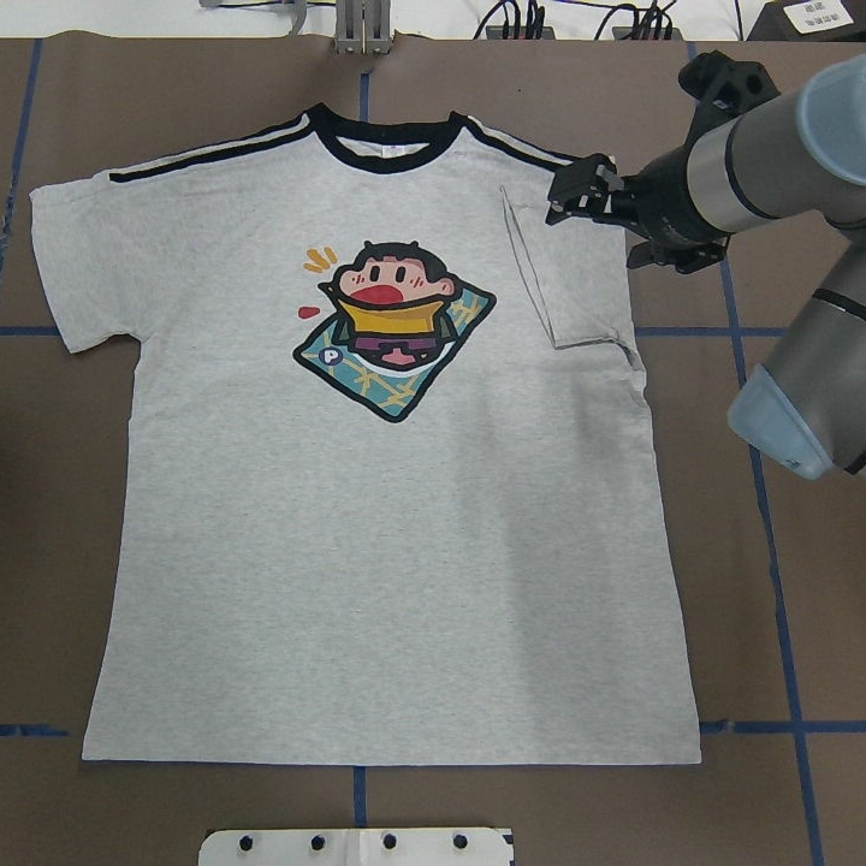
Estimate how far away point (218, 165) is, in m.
0.97
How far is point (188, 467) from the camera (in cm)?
84.1
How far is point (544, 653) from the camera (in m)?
0.78
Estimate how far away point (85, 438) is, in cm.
85.5
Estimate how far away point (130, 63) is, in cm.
102.4
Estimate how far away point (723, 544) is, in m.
0.82
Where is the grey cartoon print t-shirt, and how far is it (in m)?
(383, 484), 0.833 m
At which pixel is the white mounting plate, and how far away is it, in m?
(432, 846), 0.711 m
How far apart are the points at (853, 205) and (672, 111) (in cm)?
55.7
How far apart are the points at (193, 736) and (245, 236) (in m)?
0.52
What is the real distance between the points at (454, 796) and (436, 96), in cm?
77.7
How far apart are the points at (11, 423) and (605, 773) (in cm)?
66.3
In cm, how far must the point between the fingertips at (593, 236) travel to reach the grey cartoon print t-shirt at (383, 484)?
30.8
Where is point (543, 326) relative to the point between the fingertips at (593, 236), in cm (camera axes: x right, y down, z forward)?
-2.3, 6.7, 12.5
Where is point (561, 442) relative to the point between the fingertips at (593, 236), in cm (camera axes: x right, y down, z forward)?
-1.3, 19.0, 8.0
